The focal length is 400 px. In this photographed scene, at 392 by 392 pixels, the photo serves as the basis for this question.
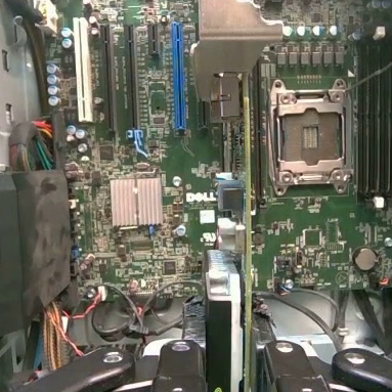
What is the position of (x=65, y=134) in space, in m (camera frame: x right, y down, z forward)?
(-0.113, -0.053, 0.350)

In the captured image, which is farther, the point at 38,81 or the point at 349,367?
the point at 38,81

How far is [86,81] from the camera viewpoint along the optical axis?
0.34 meters

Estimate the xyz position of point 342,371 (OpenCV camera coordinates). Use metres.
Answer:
(0.035, 0.042, 0.095)

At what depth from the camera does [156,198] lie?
1.183 ft

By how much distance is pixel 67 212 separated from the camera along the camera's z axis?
1.109 feet

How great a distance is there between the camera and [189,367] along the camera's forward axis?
95mm

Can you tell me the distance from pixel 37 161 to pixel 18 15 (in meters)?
0.11

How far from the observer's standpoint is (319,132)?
0.36 meters

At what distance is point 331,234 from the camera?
370 mm

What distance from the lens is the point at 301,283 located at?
374 millimetres

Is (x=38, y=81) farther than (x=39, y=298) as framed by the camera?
Yes

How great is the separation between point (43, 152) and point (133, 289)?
0.14 meters

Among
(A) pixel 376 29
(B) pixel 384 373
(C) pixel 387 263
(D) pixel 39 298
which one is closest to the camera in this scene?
(B) pixel 384 373

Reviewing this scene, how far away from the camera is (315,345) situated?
29.6cm

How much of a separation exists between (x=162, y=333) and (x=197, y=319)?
0.760ft
